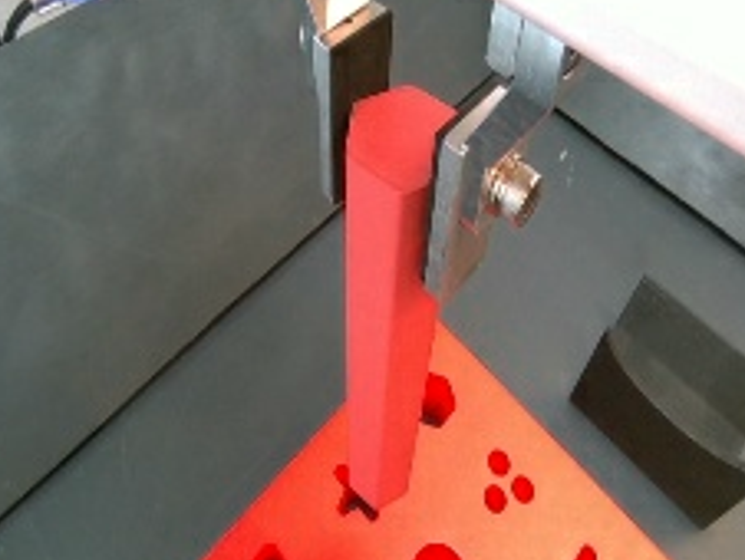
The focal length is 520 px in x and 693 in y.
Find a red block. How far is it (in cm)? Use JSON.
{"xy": [390, 317], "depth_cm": 16.1}
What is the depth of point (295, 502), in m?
0.34
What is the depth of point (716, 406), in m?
0.42
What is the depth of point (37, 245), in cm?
37.2
